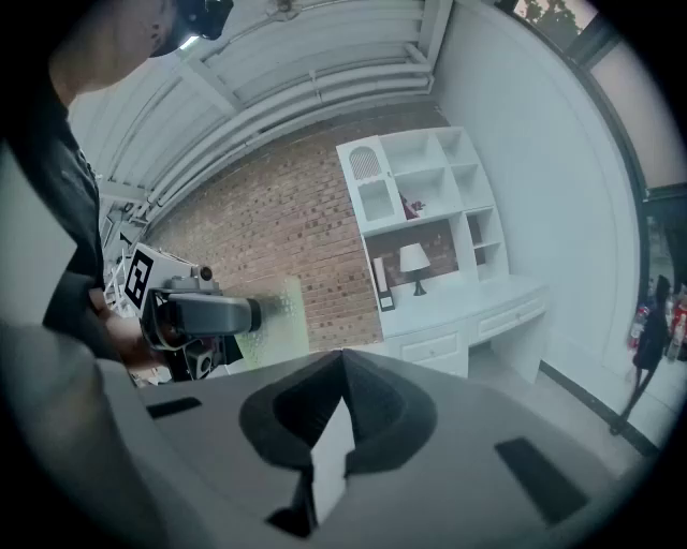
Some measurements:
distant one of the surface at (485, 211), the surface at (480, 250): The surface at (480, 250).
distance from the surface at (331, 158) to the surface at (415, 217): 92.2 cm.
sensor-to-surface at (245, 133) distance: 110.0 cm.
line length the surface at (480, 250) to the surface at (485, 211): 32.7 cm.
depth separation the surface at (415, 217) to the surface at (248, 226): 42.6 cm.
